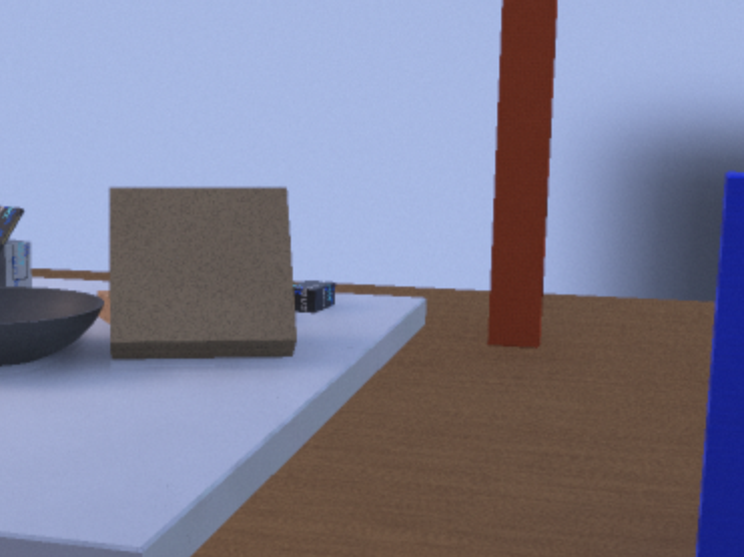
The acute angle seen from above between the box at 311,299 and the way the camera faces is 19°.
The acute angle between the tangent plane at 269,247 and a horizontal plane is 55°.
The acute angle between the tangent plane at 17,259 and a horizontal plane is 90°.
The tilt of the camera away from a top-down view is 82°.
